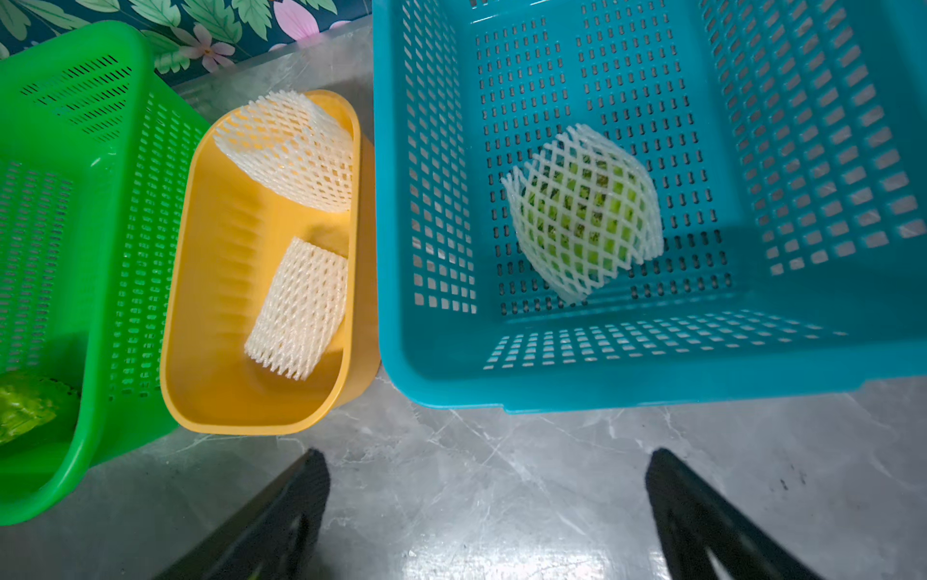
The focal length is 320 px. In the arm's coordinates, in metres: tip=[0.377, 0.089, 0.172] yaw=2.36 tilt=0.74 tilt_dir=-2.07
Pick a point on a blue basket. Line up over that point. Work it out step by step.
Blue basket: at (653, 392)
Where the gripper would land: (531, 407)
Offset right in the picture ≈ 0.062 m
Offset up in the picture ≈ 0.017 m
Picture right, in the arm's axes = (cos(yaw), sin(yaw)) = (cos(2.36), sin(2.36)) = (-0.710, 0.704)
Picture up, in the arm's axes = (-sin(yaw), cos(yaw)) = (-0.704, -0.710)
Move = offset right × picture right + offset up × picture up = 0.062 × (-0.710, 0.704) + 0.017 × (-0.704, -0.710) = (-0.056, 0.032) m
New position = tip + move = (0.377, 0.089) + (-0.056, 0.032) = (0.321, 0.121) m
Length of the move = √((-0.056)² + 0.032²) = 0.064 m
Lined up to begin with (within 0.02 m)? 0.064 ≥ 0.02, so no
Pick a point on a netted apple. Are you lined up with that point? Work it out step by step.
Netted apple: at (582, 211)
Where the gripper would land: (531, 407)
Offset right in the picture ≈ 0.039 m
Offset up in the picture ≈ 0.107 m
Picture right, in the arm's axes = (cos(yaw), sin(yaw)) = (cos(2.36), sin(2.36)) = (-0.710, 0.704)
Picture up, in the arm's axes = (-sin(yaw), cos(yaw)) = (-0.704, -0.710)
Move = offset right × picture right + offset up × picture up = 0.039 × (-0.710, 0.704) + 0.107 × (-0.704, -0.710) = (-0.103, -0.049) m
New position = tip + move = (0.377, 0.089) + (-0.103, -0.049) = (0.274, 0.040) m
Length of the move = √((-0.103)² + (-0.049)²) = 0.114 m
Lined up (within 0.02 m)? 0.114 ≥ 0.02, so no
